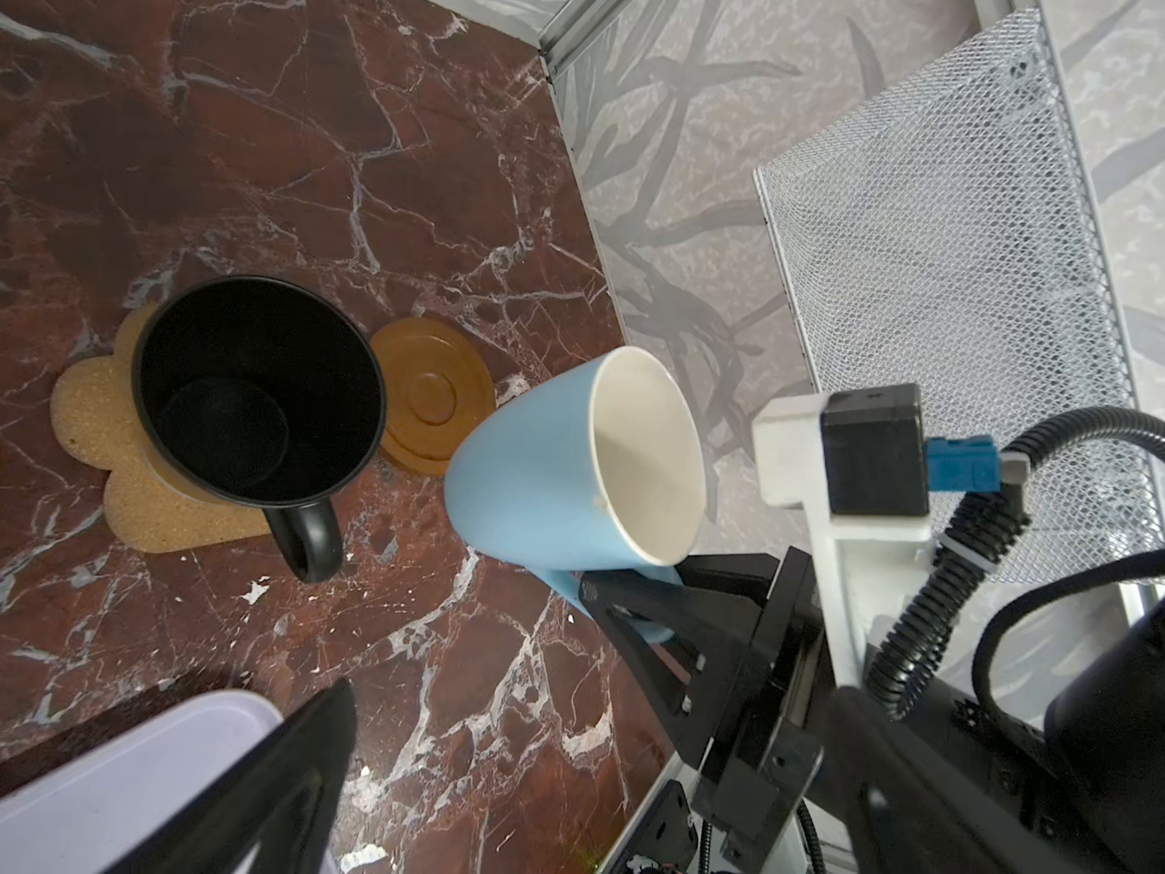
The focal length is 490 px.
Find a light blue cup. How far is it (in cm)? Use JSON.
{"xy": [556, 468], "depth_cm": 17.8}
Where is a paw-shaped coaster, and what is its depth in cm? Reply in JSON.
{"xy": [96, 423], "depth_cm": 23.3}
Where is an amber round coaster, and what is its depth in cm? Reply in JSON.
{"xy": [432, 394], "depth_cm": 36.3}
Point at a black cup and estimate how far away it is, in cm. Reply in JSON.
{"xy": [254, 394], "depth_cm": 27.7}
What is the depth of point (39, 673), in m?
0.211
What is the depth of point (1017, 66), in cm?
33.9
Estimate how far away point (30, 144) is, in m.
0.238
